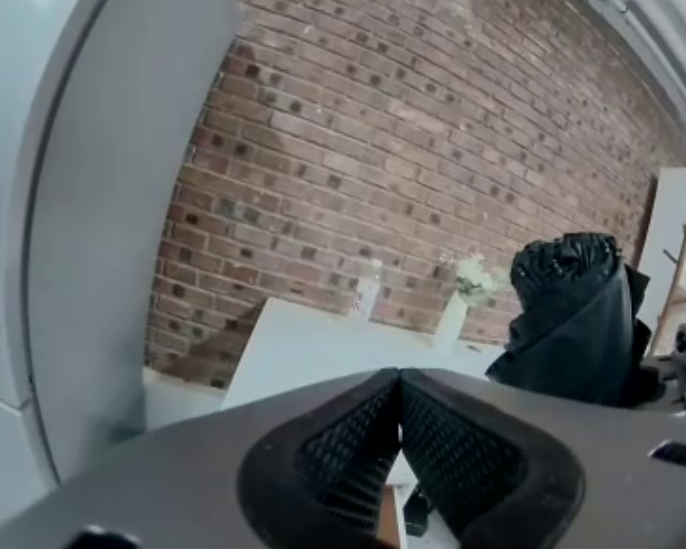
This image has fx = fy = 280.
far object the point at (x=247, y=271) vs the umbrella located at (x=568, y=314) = point at (x=247, y=271)
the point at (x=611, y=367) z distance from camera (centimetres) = 14.0
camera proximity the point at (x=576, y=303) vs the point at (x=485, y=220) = point at (x=576, y=303)
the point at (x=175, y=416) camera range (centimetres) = 90.6
